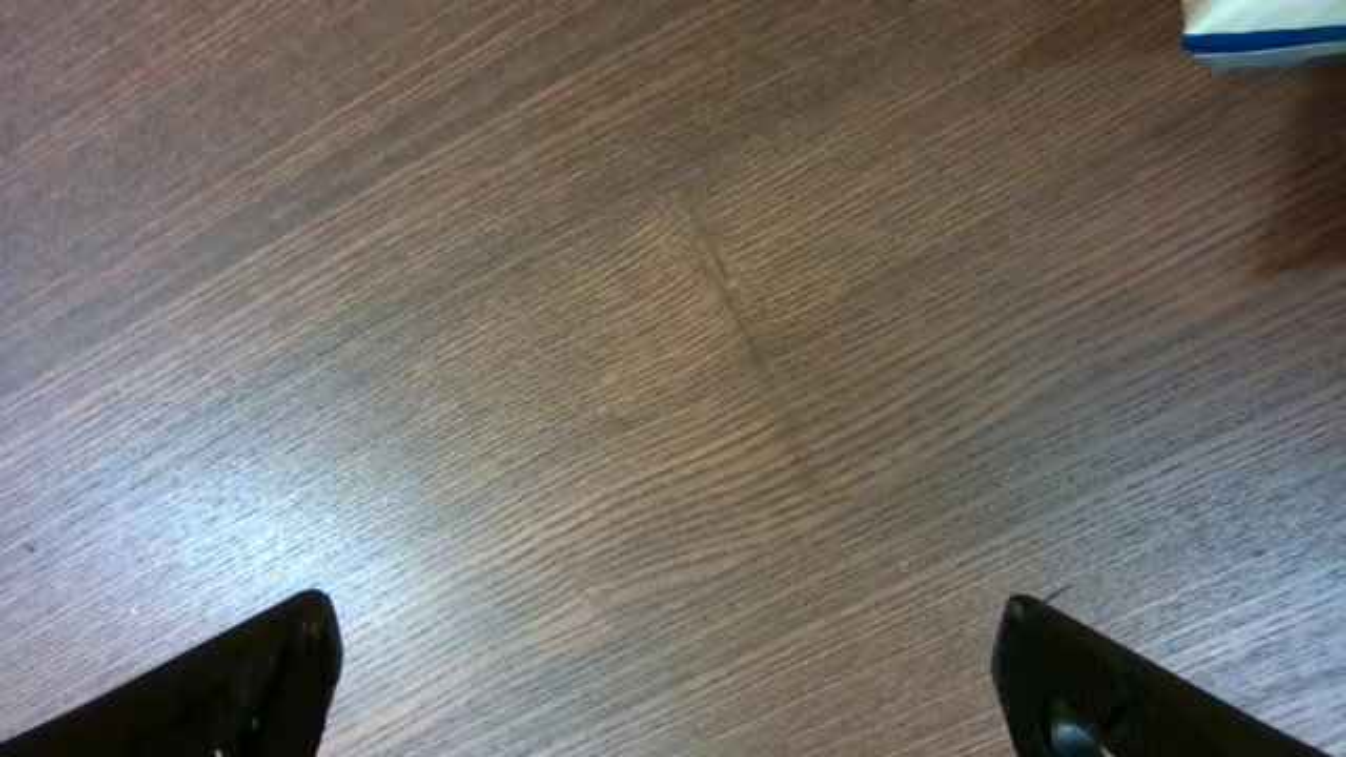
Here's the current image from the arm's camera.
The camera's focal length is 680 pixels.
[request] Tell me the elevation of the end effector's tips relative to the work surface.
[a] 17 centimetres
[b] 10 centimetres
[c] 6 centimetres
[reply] b
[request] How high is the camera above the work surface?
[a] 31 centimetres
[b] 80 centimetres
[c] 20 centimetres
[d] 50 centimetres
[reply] c
